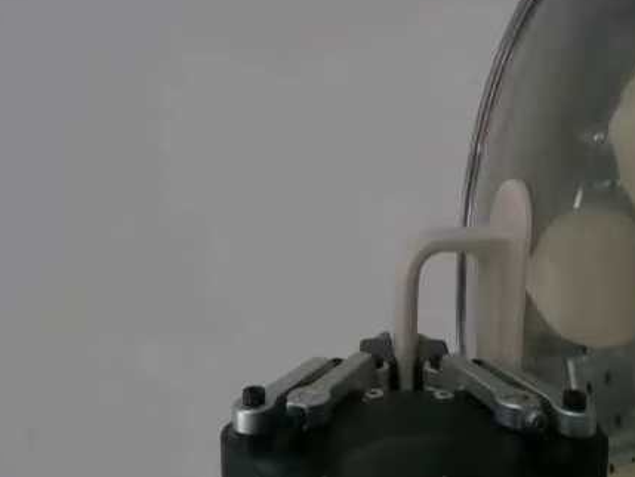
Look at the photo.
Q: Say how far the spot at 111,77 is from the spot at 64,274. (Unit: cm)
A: 19cm.
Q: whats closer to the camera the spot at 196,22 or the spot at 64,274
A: The spot at 196,22.
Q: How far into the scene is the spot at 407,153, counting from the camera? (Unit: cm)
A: 44cm.
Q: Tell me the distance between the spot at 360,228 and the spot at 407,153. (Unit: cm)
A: 8cm.
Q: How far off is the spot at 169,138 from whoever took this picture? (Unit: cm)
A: 44cm.
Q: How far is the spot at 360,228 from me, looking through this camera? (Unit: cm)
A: 46cm.
